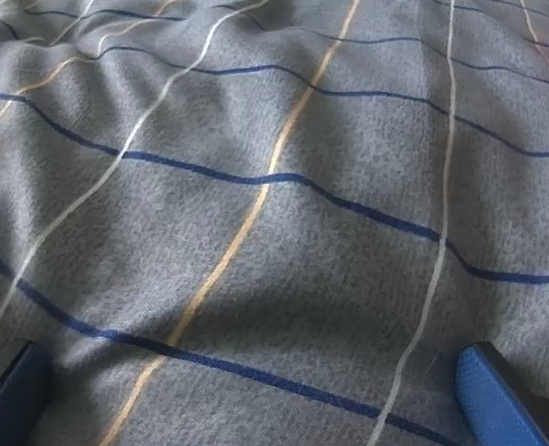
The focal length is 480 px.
point (439, 351) camera distance	9 cm
front-most of point (95, 255), point (442, 414)	point (442, 414)
farther of point (271, 394) and point (482, 131)	point (482, 131)
point (171, 94) observed depth	16 cm
point (489, 63) to point (442, 414) straight line	15 cm
